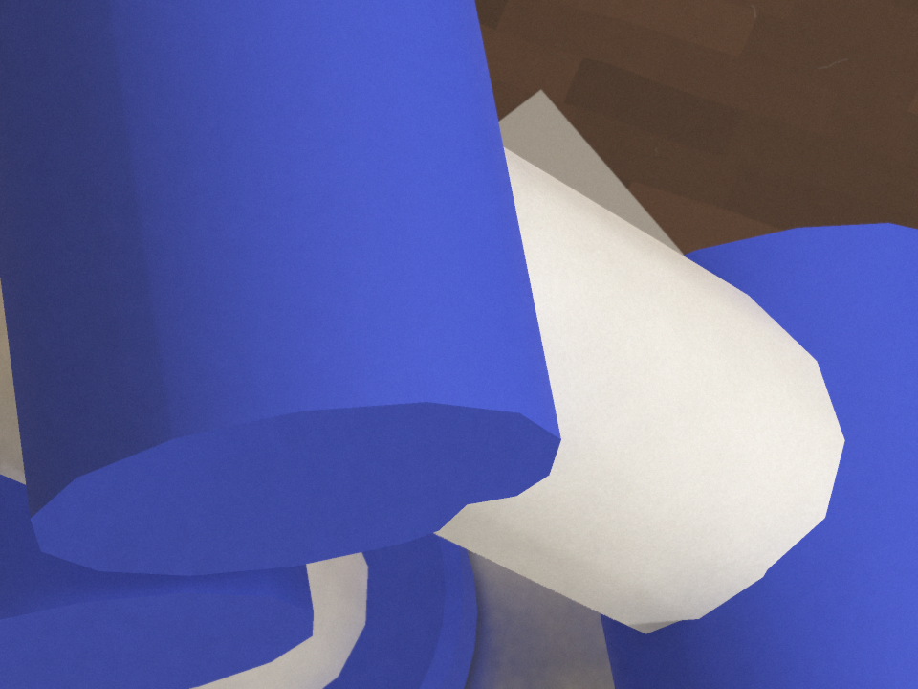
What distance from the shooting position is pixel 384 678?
0.653 m

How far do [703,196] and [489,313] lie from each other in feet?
1.068

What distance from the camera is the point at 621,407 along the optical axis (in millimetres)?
440

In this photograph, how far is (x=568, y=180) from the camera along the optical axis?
72.5cm

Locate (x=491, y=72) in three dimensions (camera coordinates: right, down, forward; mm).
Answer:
(10, -79, 739)

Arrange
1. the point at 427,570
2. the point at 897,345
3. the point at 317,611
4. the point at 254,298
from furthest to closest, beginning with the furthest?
1. the point at 427,570
2. the point at 317,611
3. the point at 897,345
4. the point at 254,298

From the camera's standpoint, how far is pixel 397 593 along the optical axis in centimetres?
65.9

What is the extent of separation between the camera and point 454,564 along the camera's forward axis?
26.07 inches

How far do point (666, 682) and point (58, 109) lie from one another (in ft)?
0.533

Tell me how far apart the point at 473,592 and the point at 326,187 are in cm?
30.6

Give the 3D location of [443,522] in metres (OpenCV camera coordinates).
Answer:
(-0.003, 0.032, 0.451)

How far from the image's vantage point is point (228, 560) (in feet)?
1.473

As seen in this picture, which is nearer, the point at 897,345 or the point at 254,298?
the point at 254,298

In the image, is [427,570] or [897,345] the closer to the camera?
[897,345]

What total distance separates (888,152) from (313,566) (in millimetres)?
222

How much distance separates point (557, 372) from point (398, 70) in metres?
0.060

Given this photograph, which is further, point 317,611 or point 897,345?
point 317,611

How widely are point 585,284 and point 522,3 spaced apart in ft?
1.051

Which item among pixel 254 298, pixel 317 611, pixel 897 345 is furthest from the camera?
pixel 317 611

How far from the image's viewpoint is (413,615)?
65.7 centimetres

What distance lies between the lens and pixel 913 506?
47.2 centimetres

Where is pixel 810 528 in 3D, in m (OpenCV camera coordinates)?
(0.065, 0.034, 0.469)

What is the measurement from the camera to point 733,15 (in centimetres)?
73.4
